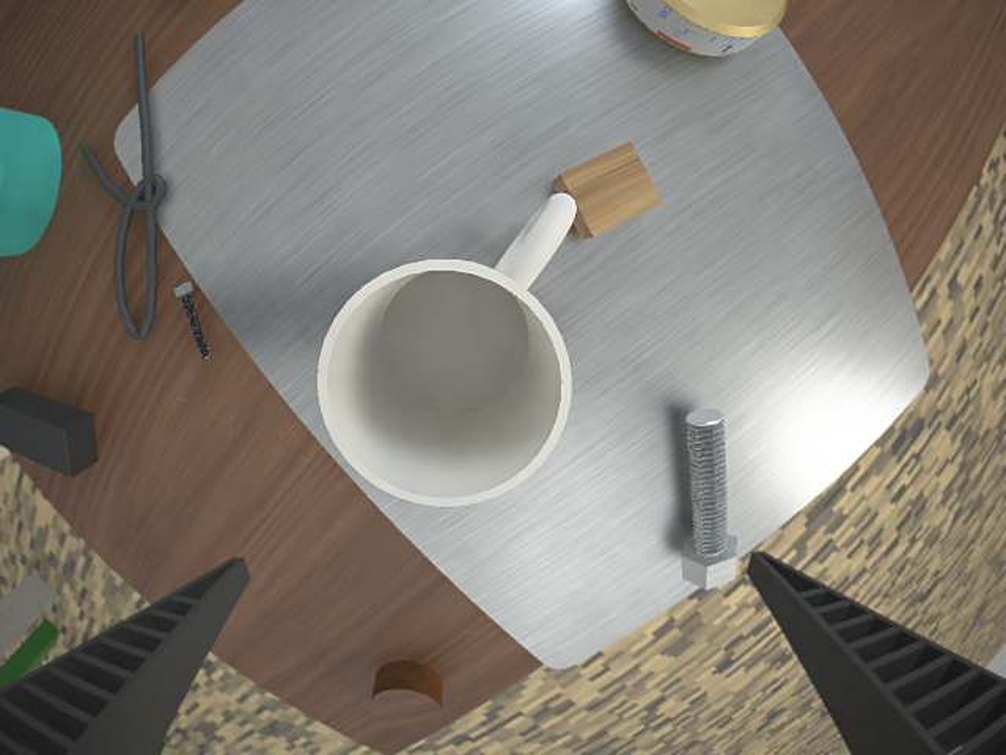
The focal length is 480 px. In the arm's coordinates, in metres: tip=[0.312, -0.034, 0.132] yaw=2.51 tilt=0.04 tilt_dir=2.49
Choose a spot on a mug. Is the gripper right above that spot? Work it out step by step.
Mug: at (450, 373)
Spot straight below the gripper: (482, 389)
Gap right in the picture ≈ -0.015 m
Gap up in the picture ≈ 0.009 m
Picture right, in the arm's axes = (cos(yaw), sin(yaw)) = (cos(2.51), sin(2.51)) = (-0.807, 0.590)
Picture up, in the arm's axes = (-sin(yaw), cos(yaw)) = (-0.590, -0.807)
Move = gap right · picture right + gap up · picture up = -0.015 · (-0.807, 0.590) + 0.009 · (-0.590, -0.807) = (0.007, -0.016) m
Target = tip + move = (0.312, -0.034) + (0.007, -0.016) = (0.319, -0.050) m
Length of the move = √(0.007² + (-0.016)²) = 0.017 m
Lined up (within 0.02 m)? 0.017 < 0.02, so yes
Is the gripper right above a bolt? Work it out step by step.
Bolt: at (708, 504)
Spot straight below the gripper: (482, 389)
Gap right in the picture ≈ 0.113 m
Gap up in the picture ≈ -0.058 m
Picture right, in the arm's axes = (cos(yaw), sin(yaw)) = (cos(2.51), sin(2.51)) = (-0.807, 0.590)
Picture up, in the arm's axes = (-sin(yaw), cos(yaw)) = (-0.590, -0.807)
Move = gap right · picture right + gap up · picture up = 0.113 · (-0.807, 0.590) + (-0.058) · (-0.590, -0.807) = (-0.057, 0.113) m
Target = tip + move = (0.312, -0.034) + (-0.057, 0.113) = (0.255, 0.079) m
Length of the move = √((-0.057)² + 0.113²) = 0.127 m
Lined up (within 0.02 m)? 0.127 ≥ 0.02, so no
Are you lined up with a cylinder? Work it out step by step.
Cylinder: at (407, 696)
Spot straight below the gripper: (482, 389)
Gap right in the picture ≈ -0.052 m
Gap up in the picture ≈ -0.190 m
Picture right, in the arm's axes = (cos(yaw), sin(yaw)) = (cos(2.51), sin(2.51)) = (-0.807, 0.590)
Picture up, in the arm's axes = (-sin(yaw), cos(yaw)) = (-0.590, -0.807)
Move = gap right · picture right + gap up · picture up = -0.052 · (-0.807, 0.590) + (-0.190) · (-0.590, -0.807) = (0.154, 0.123) m
Target = tip + move = (0.312, -0.034) + (0.154, 0.123) = (0.466, 0.089) m
Length of the move = √(0.154² + 0.123²) = 0.197 m
Lined up (within 0.02 m)? 0.197 ≥ 0.02, so no
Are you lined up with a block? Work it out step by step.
Block: at (607, 191)
Spot straight below the gripper: (482, 389)
Gap right in the picture ≈ 0.052 m
Gap up in the picture ≈ 0.090 m
Picture right, in the arm's axes = (cos(yaw), sin(yaw)) = (cos(2.51), sin(2.51)) = (-0.807, 0.590)
Picture up, in the arm's axes = (-sin(yaw), cos(yaw)) = (-0.590, -0.807)
Move = gap right · picture right + gap up · picture up = 0.052 · (-0.807, 0.590) + 0.090 · (-0.590, -0.807) = (-0.095, -0.042) m
Target = tip + move = (0.312, -0.034) + (-0.095, -0.042) = (0.217, -0.076) m
Length of the move = √((-0.095)² + (-0.042)²) = 0.104 m
Lined up (within 0.02 m)? 0.104 ≥ 0.02, so no
